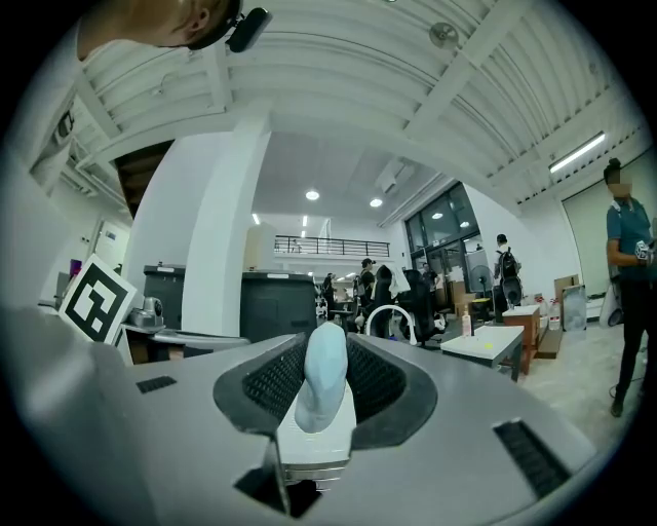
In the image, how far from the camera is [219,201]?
0.68m

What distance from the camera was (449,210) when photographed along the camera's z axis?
14.650 feet

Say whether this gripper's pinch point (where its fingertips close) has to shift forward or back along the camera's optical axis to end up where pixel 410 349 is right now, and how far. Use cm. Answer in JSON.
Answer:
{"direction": "back", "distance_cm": 3.2}

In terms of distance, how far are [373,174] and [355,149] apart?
3.777 ft

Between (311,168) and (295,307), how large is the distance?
528.9cm

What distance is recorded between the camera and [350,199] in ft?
20.67

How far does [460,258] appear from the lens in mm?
4060

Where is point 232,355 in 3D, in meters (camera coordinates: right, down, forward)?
(-0.048, 0.048, 0.063)

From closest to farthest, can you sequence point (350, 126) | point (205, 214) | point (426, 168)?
point (205, 214)
point (350, 126)
point (426, 168)

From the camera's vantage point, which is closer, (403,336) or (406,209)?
(403,336)

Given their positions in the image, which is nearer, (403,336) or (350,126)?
(350,126)

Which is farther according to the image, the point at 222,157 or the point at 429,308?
the point at 429,308

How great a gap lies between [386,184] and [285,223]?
438.7 centimetres

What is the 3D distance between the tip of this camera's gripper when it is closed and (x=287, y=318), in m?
0.92

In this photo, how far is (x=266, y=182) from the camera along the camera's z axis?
538.4 cm

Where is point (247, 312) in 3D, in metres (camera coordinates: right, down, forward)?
(-0.496, 0.327, 0.865)

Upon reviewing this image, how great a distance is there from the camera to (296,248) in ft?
21.94

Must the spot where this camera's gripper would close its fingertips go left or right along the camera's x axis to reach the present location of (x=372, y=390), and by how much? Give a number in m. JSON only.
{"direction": "right", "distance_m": 0.033}

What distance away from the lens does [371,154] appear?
423.7cm

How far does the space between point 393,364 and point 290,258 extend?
664.7cm

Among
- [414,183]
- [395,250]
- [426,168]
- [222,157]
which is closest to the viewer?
[222,157]

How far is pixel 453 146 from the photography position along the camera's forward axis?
4.523 ft

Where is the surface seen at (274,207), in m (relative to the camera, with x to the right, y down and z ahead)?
(-2.349, -2.290, 6.367)

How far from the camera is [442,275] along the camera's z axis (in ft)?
15.29

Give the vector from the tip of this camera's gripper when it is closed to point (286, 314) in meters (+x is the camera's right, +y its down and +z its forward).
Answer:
(-0.255, 0.295, 0.822)

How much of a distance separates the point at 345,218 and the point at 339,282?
3056 mm

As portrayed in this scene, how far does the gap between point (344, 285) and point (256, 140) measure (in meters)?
6.08
